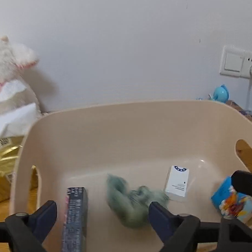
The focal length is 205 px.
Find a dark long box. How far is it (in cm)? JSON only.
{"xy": [75, 218], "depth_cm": 25.1}
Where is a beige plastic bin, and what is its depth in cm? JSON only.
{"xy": [125, 114], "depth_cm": 28.2}
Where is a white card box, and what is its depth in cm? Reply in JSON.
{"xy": [177, 184], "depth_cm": 29.7}
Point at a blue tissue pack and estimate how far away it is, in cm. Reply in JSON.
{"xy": [233, 202], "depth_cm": 24.4}
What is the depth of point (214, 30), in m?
0.420
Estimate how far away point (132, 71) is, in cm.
47.8
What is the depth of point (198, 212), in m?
0.270
